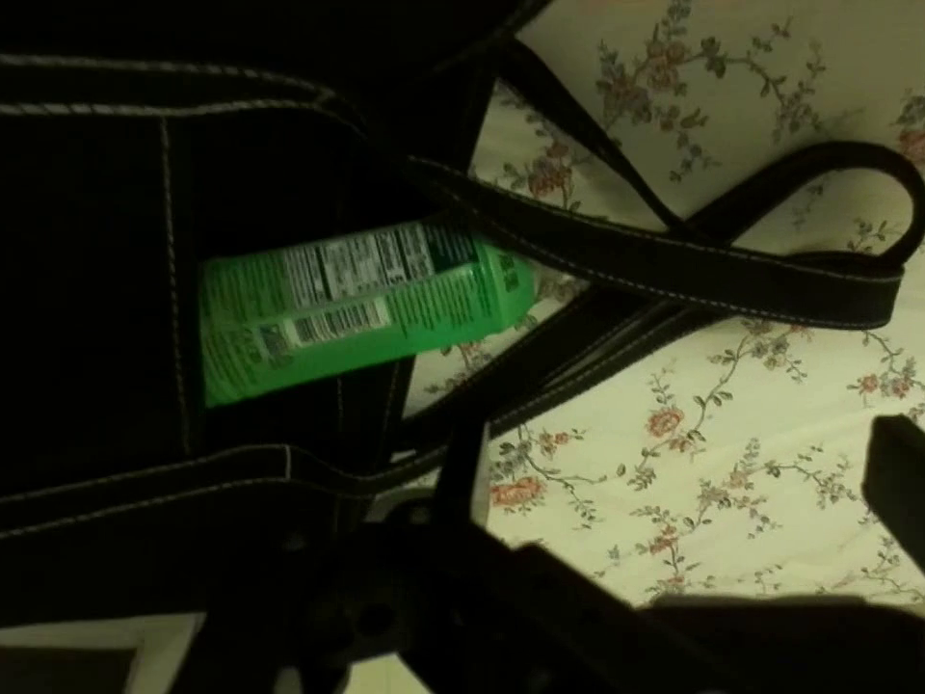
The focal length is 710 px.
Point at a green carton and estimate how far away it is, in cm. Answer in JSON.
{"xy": [354, 314], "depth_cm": 31.1}
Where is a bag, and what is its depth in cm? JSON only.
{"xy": [54, 289], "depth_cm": 27.8}
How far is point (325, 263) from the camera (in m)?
0.312
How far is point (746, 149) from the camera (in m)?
0.394
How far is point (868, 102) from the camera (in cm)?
39.9
